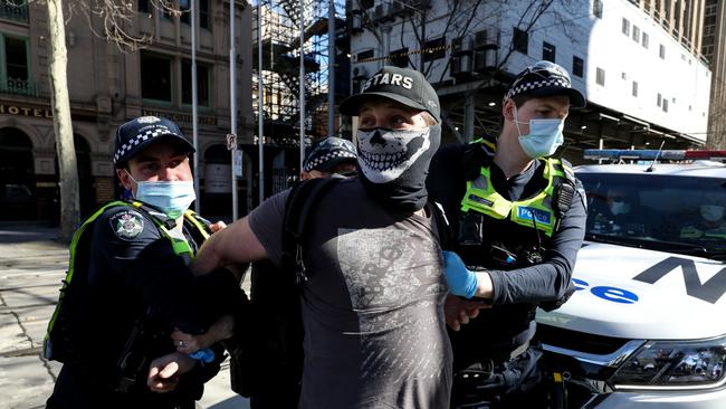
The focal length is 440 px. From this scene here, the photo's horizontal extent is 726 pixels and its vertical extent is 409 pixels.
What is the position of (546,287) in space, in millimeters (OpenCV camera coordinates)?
(701, 317, 1685)

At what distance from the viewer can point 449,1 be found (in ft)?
59.9

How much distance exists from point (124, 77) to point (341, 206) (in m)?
20.2

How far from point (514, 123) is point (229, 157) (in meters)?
20.3

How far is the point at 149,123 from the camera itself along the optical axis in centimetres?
174

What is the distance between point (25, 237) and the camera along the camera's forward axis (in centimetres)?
1292

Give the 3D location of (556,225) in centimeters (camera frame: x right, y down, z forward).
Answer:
(83, 9, 189)

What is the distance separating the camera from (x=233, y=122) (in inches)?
630

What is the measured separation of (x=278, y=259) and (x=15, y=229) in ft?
57.9

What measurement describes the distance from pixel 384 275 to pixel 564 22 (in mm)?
23063

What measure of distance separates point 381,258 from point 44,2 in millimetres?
13827

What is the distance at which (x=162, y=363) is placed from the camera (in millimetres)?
1483

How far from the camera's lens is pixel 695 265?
99.3 inches

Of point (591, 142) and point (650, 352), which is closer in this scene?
point (650, 352)

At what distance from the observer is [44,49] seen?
16703 millimetres

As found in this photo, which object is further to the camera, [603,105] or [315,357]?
[603,105]

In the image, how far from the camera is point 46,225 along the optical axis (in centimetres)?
1617

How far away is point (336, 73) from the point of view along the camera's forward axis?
2683 cm

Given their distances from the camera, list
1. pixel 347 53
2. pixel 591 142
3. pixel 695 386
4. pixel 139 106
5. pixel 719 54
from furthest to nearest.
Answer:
pixel 719 54
pixel 591 142
pixel 347 53
pixel 139 106
pixel 695 386

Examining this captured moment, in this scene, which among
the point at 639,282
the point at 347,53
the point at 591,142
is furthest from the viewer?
the point at 591,142

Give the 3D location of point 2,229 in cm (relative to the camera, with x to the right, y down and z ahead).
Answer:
(-1204, 84, 1477)

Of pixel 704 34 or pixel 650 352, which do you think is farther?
pixel 704 34

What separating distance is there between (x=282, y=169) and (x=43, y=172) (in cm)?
940
